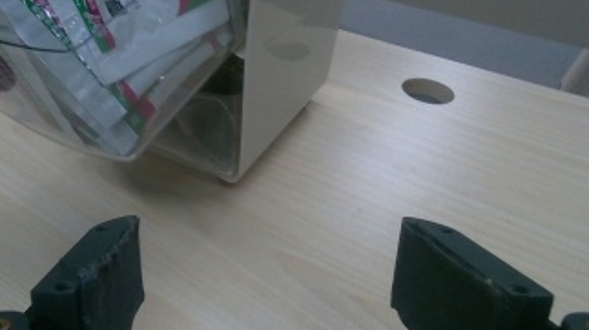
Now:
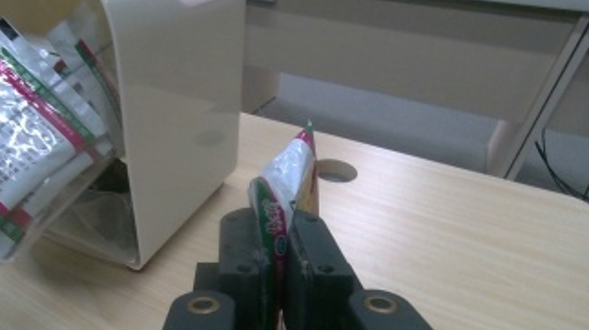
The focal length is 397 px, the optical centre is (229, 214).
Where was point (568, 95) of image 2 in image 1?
out of view
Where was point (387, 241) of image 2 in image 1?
[494, 170]
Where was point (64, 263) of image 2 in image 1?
[151, 174]
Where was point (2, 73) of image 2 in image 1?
out of view
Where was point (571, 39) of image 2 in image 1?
out of view
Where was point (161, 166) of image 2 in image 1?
[271, 68]
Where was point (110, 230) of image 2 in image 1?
[211, 138]
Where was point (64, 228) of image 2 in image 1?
[159, 135]
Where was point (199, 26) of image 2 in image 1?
out of view
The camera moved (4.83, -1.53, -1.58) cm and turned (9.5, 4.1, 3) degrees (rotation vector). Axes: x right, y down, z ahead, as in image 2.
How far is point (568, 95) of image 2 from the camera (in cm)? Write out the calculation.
Match in image 1: out of view, so can't triangulate
Depth: about 127.9 cm
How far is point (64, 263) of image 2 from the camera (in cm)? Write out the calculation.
Match in image 1: (151, 174)
Lens distortion: small
Without the rotation = (151, 174) rotated by (-9.5, -4.1, -3) degrees = (121, 245)
Disparity in x = 121 - 64 = 57 px
Pixels from centre = 121 - 229 = -108 px
Depth = (focal length * move right - pixels from centre * move ahead) / disparity = (397 * 4.83 - (-108) * (-1.58)) / 57 = (1917.51 - 170.64) / 57 = 1746.87 / 57 = 30.6 cm
